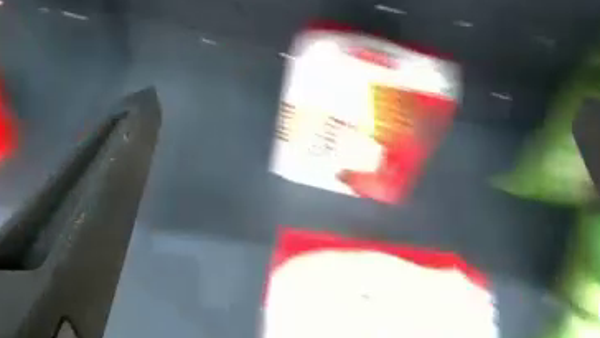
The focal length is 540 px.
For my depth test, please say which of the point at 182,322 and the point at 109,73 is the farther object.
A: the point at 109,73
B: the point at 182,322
A
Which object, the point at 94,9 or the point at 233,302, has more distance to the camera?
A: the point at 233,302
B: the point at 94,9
B
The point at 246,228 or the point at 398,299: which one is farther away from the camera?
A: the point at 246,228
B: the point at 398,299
A
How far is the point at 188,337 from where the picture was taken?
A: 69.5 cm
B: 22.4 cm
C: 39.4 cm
C
